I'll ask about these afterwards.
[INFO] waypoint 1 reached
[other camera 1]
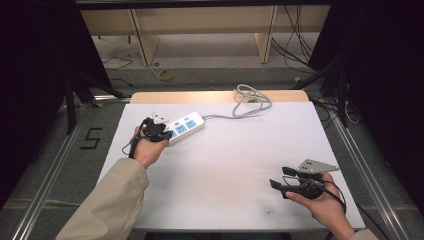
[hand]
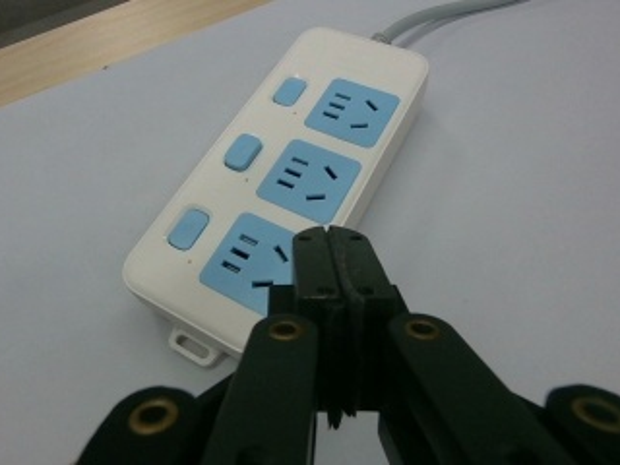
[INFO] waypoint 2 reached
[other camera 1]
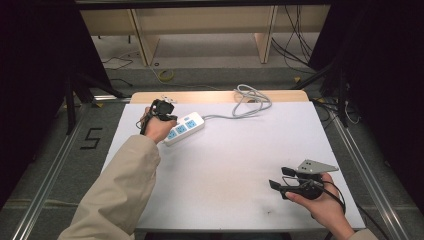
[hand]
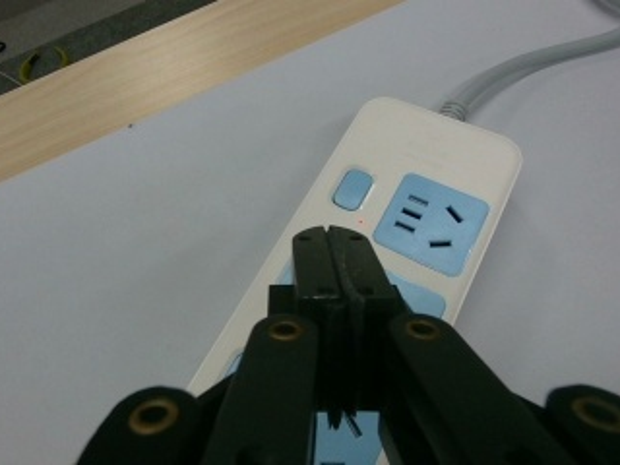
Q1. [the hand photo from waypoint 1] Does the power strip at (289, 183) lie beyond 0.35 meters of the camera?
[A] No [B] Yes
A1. A

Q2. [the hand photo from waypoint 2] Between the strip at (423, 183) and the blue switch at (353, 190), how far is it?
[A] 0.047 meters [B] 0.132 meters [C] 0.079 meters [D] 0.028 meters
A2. D

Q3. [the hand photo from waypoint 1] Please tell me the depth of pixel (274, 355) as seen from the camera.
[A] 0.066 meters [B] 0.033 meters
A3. A

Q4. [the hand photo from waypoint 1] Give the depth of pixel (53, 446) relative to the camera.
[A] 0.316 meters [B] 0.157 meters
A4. B

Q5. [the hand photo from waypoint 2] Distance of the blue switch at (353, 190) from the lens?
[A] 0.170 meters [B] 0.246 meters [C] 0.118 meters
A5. A

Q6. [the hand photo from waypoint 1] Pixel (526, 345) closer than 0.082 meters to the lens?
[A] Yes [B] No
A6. B

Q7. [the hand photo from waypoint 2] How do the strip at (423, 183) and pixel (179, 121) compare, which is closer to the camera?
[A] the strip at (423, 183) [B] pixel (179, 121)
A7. A

